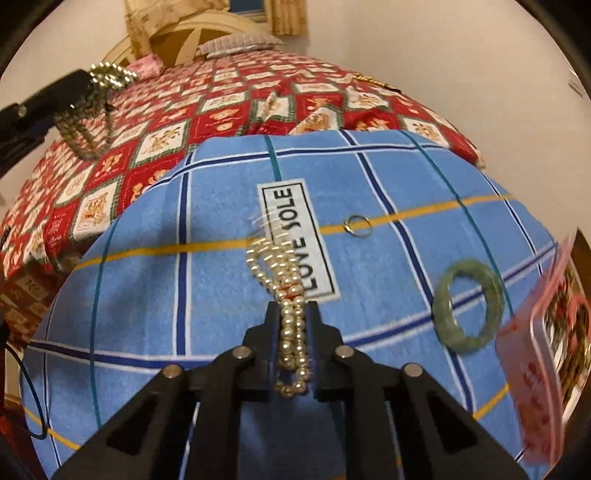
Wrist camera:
Q1. How far back from the lens is the surface at [187, 150]? Report lengths in cm.
A1. 23.3 centimeters

Q2. Which is nearer in depth, the surface at [366, 174] or the surface at [157, 331]?
A2. the surface at [157, 331]

Q3. From this vantage point, how far off is the surface at [299, 175]? Report lengths in cm.
A3. 16.9 centimeters

Q4. How much farther away does the surface at [179, 227] sit than the surface at [229, 344]? Report lengths in cm.
A4. 3.8 centimeters

Q5. Please compute the straight-line distance between the surface at [157, 331] and the surface at [179, 227]. Report lengths in cm.
A5. 7.4 centimeters

